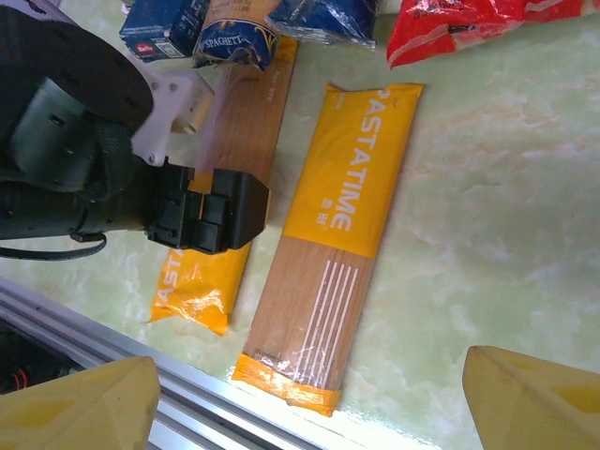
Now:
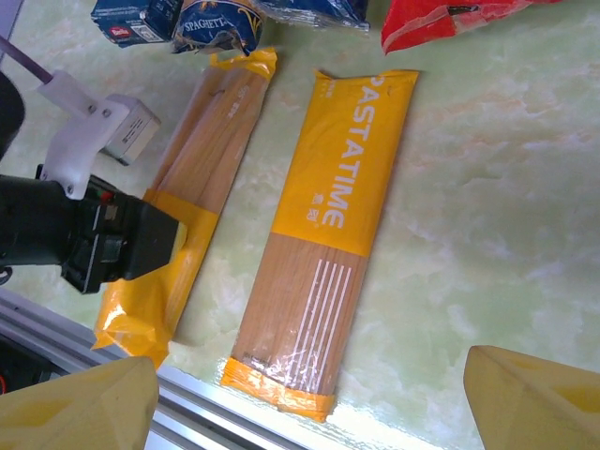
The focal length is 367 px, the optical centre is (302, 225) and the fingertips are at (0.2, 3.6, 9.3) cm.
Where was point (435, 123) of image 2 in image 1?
[438, 133]
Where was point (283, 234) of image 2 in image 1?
[294, 237]
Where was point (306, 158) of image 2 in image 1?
[316, 166]
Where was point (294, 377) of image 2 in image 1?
[303, 372]
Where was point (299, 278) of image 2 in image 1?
[309, 278]
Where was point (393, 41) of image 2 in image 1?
[397, 57]
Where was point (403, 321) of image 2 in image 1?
[407, 320]
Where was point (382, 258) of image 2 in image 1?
[388, 260]
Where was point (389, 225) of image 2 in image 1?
[394, 229]
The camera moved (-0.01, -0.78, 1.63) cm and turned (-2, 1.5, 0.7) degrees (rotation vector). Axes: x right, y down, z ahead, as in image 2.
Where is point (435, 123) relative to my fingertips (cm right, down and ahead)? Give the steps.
Match in image 1: (438, 133)
Lens distortion: small
Without the rotation = (438, 133) rotated by (2, -1.5, -0.7) degrees = (427, 119)
Parallax in x = 427 - 435 = -8 px, too small to triangulate
Depth ≈ 28.7 cm
Right of the camera ≈ 10.5 cm
Down from the camera ≈ -8.1 cm
From the fingertips = (right, down, depth) - fingertips = (10.5, -8.1, 28.7) - (0.2, 3.6, 9.3) = (10.3, -11.7, 19.4) cm
Between the fingers? no
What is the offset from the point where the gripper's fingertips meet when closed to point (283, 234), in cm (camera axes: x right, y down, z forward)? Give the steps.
Match in image 1: (294, 237)
Lens distortion: small
Without the rotation = (294, 237) rotated by (2, -1.5, -0.7) degrees = (284, 224)
Parallax in y = 224 - 234 = -10 px
Pixels from centre = 224 - 225 = -1 px
Depth = (focal length × move down - pixels from centre × move ahead) / parallax = (367 × (-0.78) - (-1) × 1.63) / (-10) = (-286.26 - (-1.63)) / (-10) = -284.63 / (-10) = 28.5 cm
Right of the camera = (x - centre x) × depth / focal length = (283 - 302) × 28.5 / 367 = -1.5 cm
Down from the camera = (y - centre y) × depth / focal length = (234 - 225) × 28.5 / 367 = 0.7 cm
From the fingertips = (right, down, depth) - fingertips = (-1.5, 0.7, 28.5) - (0.2, 3.6, 9.3) = (-1.7, -2.9, 19.2) cm
Between the fingers? no
